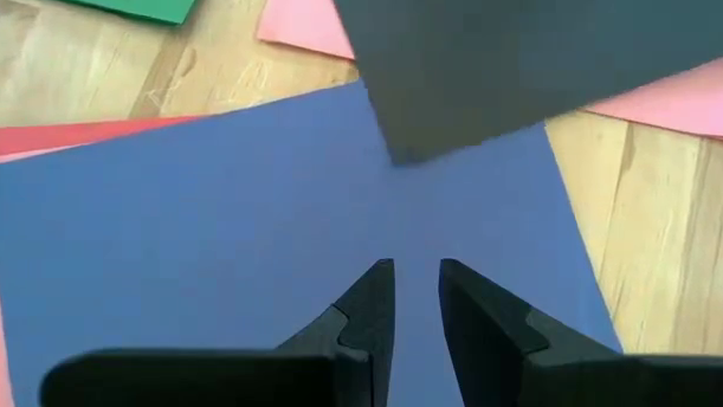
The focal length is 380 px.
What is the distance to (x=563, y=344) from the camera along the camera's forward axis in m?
0.059

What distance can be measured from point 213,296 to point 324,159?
9.4cm

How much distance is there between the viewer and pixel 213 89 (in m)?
0.220

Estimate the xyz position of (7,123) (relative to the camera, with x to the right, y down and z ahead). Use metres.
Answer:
(-0.195, -0.044, 0.215)

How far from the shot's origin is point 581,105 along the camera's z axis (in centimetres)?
22.0

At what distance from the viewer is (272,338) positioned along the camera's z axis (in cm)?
19.8

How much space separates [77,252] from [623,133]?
0.310 metres

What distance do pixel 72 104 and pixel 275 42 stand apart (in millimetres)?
118

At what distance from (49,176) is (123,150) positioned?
4.1cm

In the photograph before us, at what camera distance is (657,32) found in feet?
0.748

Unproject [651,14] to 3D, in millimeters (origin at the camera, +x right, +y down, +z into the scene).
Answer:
(178, -116, 230)

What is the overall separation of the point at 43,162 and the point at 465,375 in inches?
9.54

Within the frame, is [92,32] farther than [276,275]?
Yes

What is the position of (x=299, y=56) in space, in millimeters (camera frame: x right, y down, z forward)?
(-35, -85, 224)

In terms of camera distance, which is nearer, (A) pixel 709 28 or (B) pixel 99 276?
(B) pixel 99 276

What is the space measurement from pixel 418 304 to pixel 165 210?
0.145m

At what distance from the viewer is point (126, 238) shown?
0.675 feet

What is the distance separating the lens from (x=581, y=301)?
0.666 ft

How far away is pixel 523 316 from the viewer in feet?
0.227

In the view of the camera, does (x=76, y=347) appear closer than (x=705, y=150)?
Yes

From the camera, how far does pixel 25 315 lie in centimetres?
19.9
